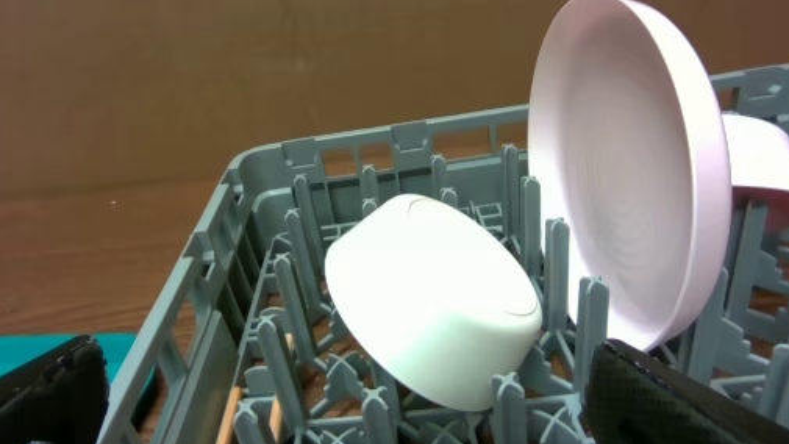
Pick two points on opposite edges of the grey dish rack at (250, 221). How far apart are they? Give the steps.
Real size ~ 22.0 cm
Opposite edges: (166, 283), (602, 283)
Size in pixels = 602 - 166 = 436 px
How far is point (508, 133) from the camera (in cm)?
43.4
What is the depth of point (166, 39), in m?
0.60
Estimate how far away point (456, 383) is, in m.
0.22
